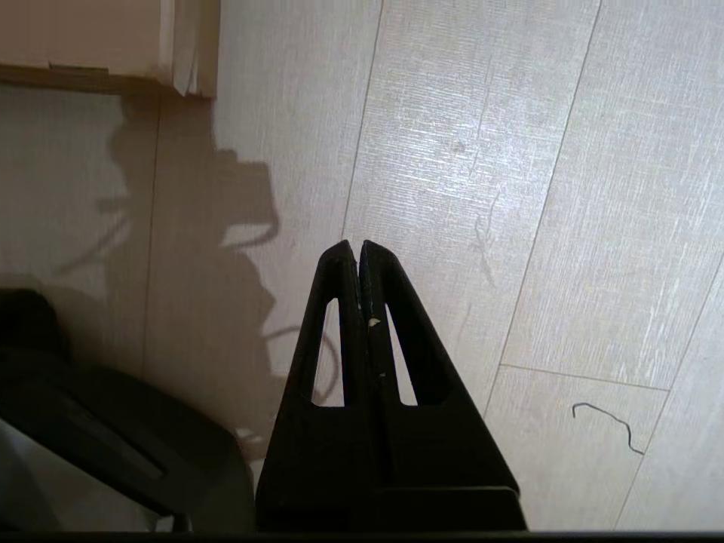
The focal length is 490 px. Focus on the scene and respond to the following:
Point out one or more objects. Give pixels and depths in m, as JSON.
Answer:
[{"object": "shoebox", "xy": [12, 38], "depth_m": 0.300}]

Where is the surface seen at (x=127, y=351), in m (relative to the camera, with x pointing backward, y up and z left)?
(-0.527, -0.090, 0.265)

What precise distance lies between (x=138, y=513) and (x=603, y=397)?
19.53 inches

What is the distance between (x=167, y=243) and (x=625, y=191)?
46.8cm

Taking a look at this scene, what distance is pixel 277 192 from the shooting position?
489 millimetres

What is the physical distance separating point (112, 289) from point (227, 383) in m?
0.164

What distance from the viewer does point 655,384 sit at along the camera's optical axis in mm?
572

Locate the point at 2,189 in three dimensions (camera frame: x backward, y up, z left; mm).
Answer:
(-469, 85, 372)

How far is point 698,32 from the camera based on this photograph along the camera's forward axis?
470mm

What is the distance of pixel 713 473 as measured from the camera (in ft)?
2.001

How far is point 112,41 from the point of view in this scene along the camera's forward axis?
0.999ft

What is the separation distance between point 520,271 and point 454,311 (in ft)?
0.261

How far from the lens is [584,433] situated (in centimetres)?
58.5

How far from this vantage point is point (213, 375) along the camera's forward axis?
0.541 meters

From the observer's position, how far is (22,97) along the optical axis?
1.466ft
